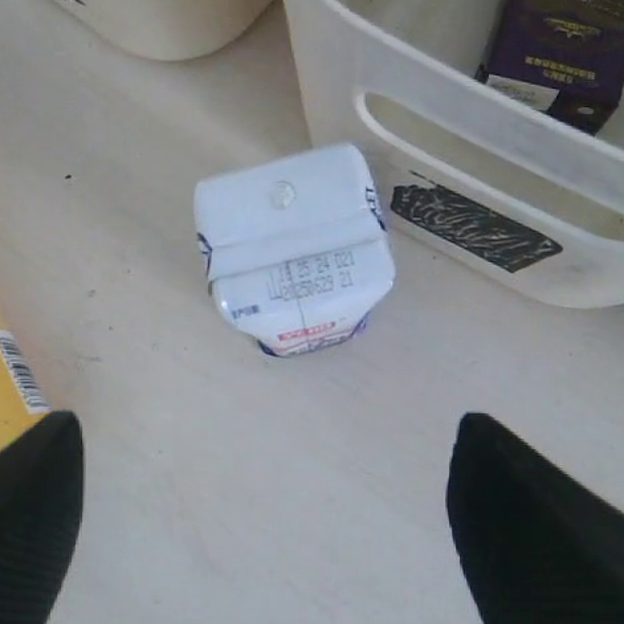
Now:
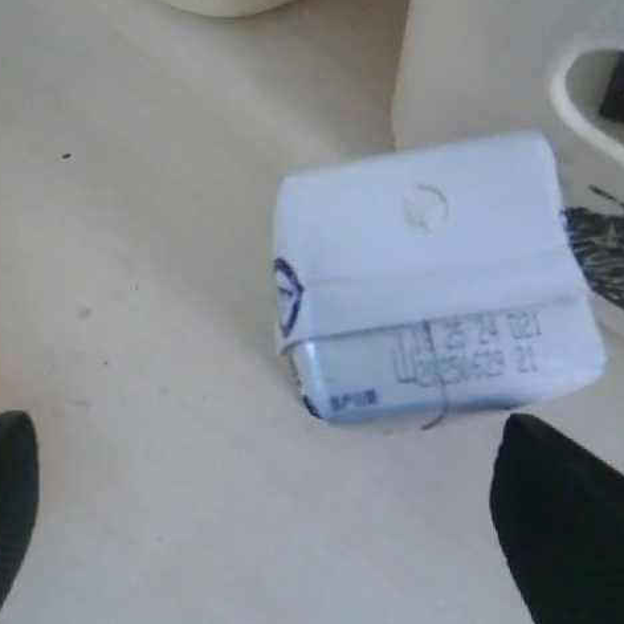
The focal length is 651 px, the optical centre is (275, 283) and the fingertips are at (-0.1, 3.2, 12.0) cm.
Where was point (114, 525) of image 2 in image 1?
[129, 444]
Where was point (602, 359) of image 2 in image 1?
[393, 274]
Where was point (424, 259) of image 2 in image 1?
[283, 224]
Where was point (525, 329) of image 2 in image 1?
[344, 261]
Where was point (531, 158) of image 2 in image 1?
[345, 159]
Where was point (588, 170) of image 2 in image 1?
[402, 161]
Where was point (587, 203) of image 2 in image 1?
[414, 181]
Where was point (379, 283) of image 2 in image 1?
[257, 241]
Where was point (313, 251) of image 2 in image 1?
[216, 226]
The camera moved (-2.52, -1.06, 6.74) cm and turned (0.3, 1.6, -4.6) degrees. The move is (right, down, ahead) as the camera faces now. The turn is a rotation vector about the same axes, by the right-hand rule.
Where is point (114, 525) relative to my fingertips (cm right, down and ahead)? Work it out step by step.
In image 1: (129, 444)
Lens distortion: small
Without the rotation = (129, 444) rotated by (-0.3, -1.6, 4.6) degrees = (97, 436)
Parallax in y = 436 - 525 = -89 px
Pixels from centre = 436 - 283 = 153 px
Depth = (focal length * move down - pixels from centre * move ahead) / parallax = (651 * (-1.06) - 153 * 6.74) / (-89) = (-690.06 - 1031.22) / (-89) = -1721.28 / (-89) = 19.3 cm
Right of the camera = (x - centre x) * depth / focal length = (114 - 275) * 19.3 / 651 = -4.8 cm
Down from the camera = (y - centre y) * depth / focal length = (525 - 283) * 19.3 / 651 = 7.2 cm
From the fingertips = (right, down, depth) - fingertips = (-4.8, 7.2, 19.3) - (-0.1, 3.2, 12.0) = (-4.7, 4.0, 7.3) cm
Is that point where the fingertips would close? no
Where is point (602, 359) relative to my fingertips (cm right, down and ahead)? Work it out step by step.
In image 1: (393, 274)
Lens distortion: small
Without the rotation = (393, 274) rotated by (-0.3, -1.6, 4.6) degrees = (375, 286)
Parallax in x = 375 - 602 = -227 px
Pixels from centre = 375 - 275 = 100 px
Depth = (focal length * move right - pixels from centre * move ahead) / parallax = (651 * (-2.52) - 100 * 6.74) / (-227) = (-1640.52 - 674) / (-227) = -2314.52 / (-227) = 10.2 cm
Right of the camera = (x - centre x) * depth / focal length = (602 - 275) * 10.2 / 651 = 5.1 cm
Down from the camera = (y - centre y) * depth / focal length = (359 - 283) * 10.2 / 651 = 1.2 cm
From the fingertips = (right, down, depth) - fingertips = (5.1, 1.2, 10.2) - (-0.1, 3.2, 12.0) = (5.2, -2.0, -1.8) cm
Is that point where the fingertips would close? no
